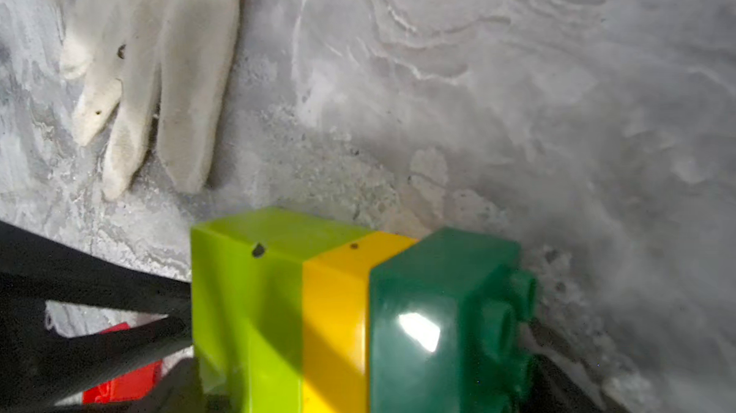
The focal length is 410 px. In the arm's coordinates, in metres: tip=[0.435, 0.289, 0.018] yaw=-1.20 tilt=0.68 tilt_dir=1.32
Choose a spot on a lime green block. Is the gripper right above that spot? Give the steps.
Lime green block: pixel (252, 249)
Going straight down, the gripper lands at: (370, 382)
Gap right in the picture ≈ -0.023 m
Gap up in the picture ≈ 0.029 m
Picture right, in the arm's axes = (cos(yaw), sin(yaw)) = (cos(-1.20), sin(-1.20)) = (0.362, -0.932)
Picture up, in the arm's axes = (-sin(yaw), cos(yaw)) = (0.932, 0.362)
Move = gap right * picture right + gap up * picture up = -0.023 * (0.362, -0.932) + 0.029 * (0.932, 0.362) = (0.019, 0.032) m
Goal = tip + move = (0.435, 0.289) + (0.019, 0.032) = (0.454, 0.321) m
Length of the move = sqrt(0.019^2 + 0.032^2) = 0.037 m
Lined up (within 0.02 m)? 0.037 >= 0.02, so no
